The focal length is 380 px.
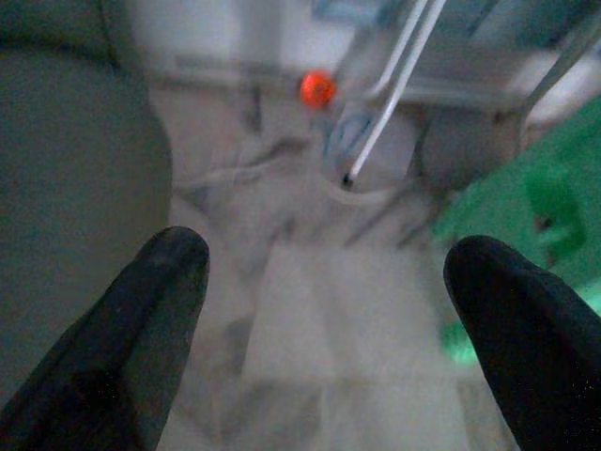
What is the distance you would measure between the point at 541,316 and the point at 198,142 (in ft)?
3.167

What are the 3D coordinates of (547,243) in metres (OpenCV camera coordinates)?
(0.384, 0.029, 0.598)

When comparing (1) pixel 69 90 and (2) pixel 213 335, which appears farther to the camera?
(2) pixel 213 335

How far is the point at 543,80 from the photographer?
88.2 cm

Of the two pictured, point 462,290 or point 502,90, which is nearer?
point 462,290

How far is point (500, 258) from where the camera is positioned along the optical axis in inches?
3.29

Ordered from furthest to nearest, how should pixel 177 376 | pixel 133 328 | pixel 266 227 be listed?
pixel 266 227 > pixel 177 376 > pixel 133 328

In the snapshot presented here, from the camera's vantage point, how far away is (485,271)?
8.6cm

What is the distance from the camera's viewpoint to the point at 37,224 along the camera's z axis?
14.48 inches

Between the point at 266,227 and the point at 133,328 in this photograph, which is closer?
the point at 133,328

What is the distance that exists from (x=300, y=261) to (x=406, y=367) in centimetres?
31.3

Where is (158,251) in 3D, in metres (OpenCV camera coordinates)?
(-0.032, 0.006, 0.085)

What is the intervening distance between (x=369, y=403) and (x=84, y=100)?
0.695 meters

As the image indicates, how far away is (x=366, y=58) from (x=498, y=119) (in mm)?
400

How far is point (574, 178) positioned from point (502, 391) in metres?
0.630

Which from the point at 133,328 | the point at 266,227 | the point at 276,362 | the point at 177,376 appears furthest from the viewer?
the point at 266,227

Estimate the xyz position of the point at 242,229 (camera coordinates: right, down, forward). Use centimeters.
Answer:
(-13.9, 1.0, 87.1)

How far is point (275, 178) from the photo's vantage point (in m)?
0.942

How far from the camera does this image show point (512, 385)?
0.242ft

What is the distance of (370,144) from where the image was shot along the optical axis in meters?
0.913

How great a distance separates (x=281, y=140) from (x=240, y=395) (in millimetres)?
611

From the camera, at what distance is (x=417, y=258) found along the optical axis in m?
0.901

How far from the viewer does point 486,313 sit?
8.4cm
